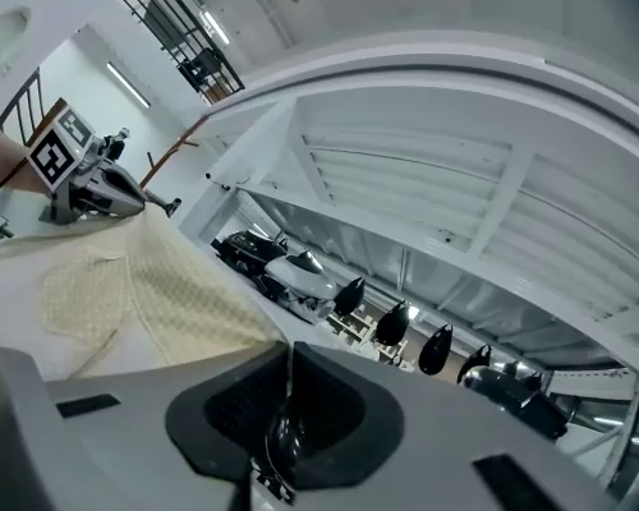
Tell me how far into the scene the point at (359,76) sits, measured from the camera. (Unit: metres)
Answer:
1.02
Give me the range from the camera to the point at (456,222). (Unit: metres)
Answer:
1.77
The point at (260,87) vs the point at (368,206): is the first one farther from the camera? Write 1 for yes and 0 for no.
Answer:
0
Estimate the real-world distance between the point at (359,76) and the point at (415,203). (Unit: metres)
Answer:
1.34
If I drew a straight line from the point at (309,182) to the point at (368,206), how long would it be, in metres?
Answer:
0.83
Is the point at (432,196) farther from the camera than the point at (309,182)? Write 1 for yes and 0 for no.
Answer:
0
